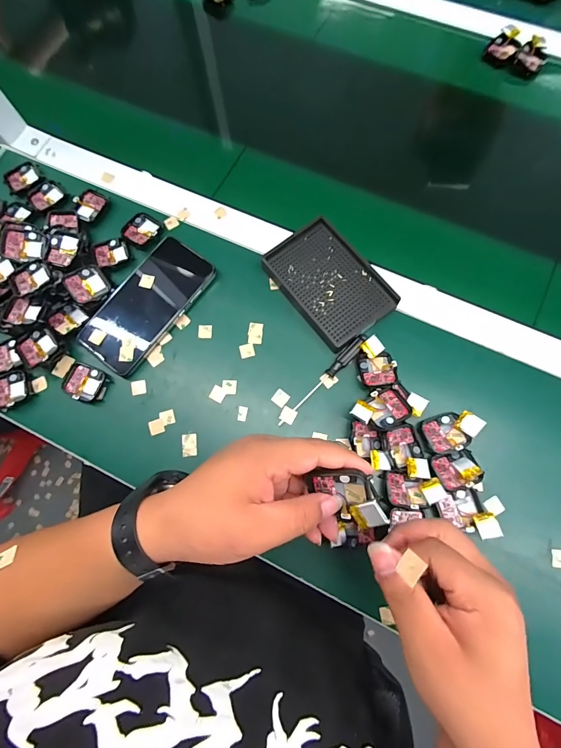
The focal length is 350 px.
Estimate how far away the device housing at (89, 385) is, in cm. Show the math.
Edge pixels: (66, 375), (105, 393)
Physical size across the line of sight ≈ 4.7 cm
Size in pixels = √((105 - 66)² + (393 - 375)²) = 43 px
Distance from the camera = focal length · physical size / size in pixels = 350 · 4.7 / 43 = 38.3 cm
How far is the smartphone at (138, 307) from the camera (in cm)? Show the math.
Edge pixels: (193, 251), (98, 359)
Physical size across the line of sight ≈ 16.4 cm
Size in pixels = √((193 - 98)² + (359 - 251)²) = 144 px
Distance from the camera = focal length · physical size / size in pixels = 350 · 16.4 / 144 = 39.9 cm
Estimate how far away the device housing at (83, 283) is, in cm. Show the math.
Edge pixels: (70, 296), (103, 274)
Physical size across the line of sight ≈ 4.5 cm
Size in pixels = √((103 - 70)² + (296 - 274)²) = 40 px
Distance from the camera = focal length · physical size / size in pixels = 350 · 4.5 / 40 = 39.4 cm
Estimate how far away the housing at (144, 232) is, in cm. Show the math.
Edge pixels: (128, 221), (155, 239)
Physical size across the line of sight ≈ 4.0 cm
Size in pixels = √((155 - 128)² + (239 - 221)²) = 32 px
Distance from the camera = focal length · physical size / size in pixels = 350 · 4.0 / 32 = 43.8 cm
